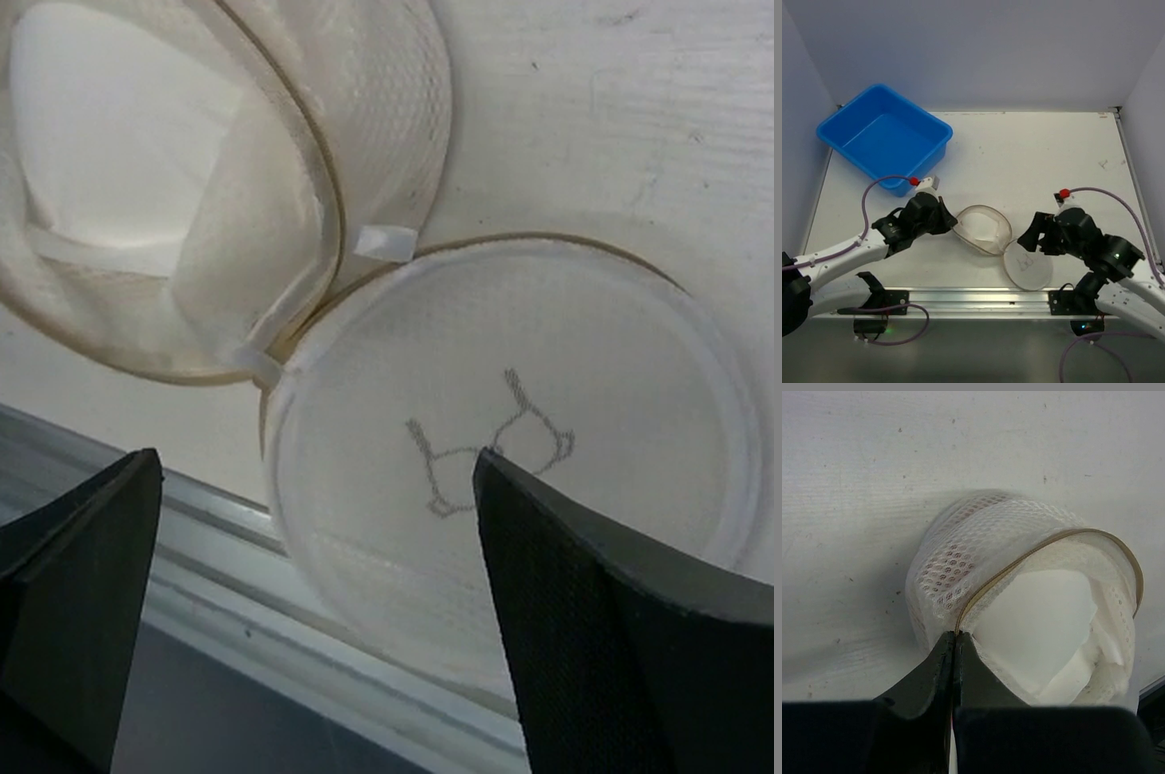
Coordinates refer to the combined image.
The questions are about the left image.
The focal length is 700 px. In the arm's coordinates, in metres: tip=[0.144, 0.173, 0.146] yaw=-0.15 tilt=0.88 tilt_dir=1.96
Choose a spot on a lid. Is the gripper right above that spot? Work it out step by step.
Lid: at (518, 436)
Spot straight below the gripper: (505, 359)
Gap right in the picture ~ 0.006 m
Gap up in the picture ~ -0.029 m
Picture right, in the arm's axes = (cos(yaw), sin(yaw)) = (cos(-0.15), sin(-0.15)) = (0.989, -0.149)
Picture up, in the arm's axes = (-sin(yaw), cos(yaw)) = (0.149, 0.989)
Move = gap right * picture right + gap up * picture up = 0.006 * (0.989, -0.149) + (-0.029) * (0.149, 0.989) = (0.002, -0.030) m
Target = tip + move = (0.144, 0.173) + (0.002, -0.030) = (0.146, 0.143) m
Length of the move = sqrt(0.002**2 + (-0.030)**2) = 0.030 m
Lined up (within 0.02 m)? 0.030 >= 0.02, so no
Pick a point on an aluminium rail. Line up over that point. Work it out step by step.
Aluminium rail: at (198, 534)
Spot straight below the gripper: (505, 359)
Gap right in the picture ~ -0.154 m
Gap up in the picture ~ -0.104 m
Picture right, in the arm's axes = (cos(yaw), sin(yaw)) = (cos(-0.15), sin(-0.15)) = (0.989, -0.149)
Picture up, in the arm's axes = (-sin(yaw), cos(yaw)) = (0.149, 0.989)
Move = gap right * picture right + gap up * picture up = -0.154 * (0.989, -0.149) + (-0.104) * (0.149, 0.989) = (-0.168, -0.080) m
Target = tip + move = (0.144, 0.173) + (-0.168, -0.080) = (-0.024, 0.093) m
Length of the move = sqrt((-0.168)**2 + (-0.080)**2) = 0.186 m
Lined up before moving (within 0.02 m)? 0.186 >= 0.02, so no
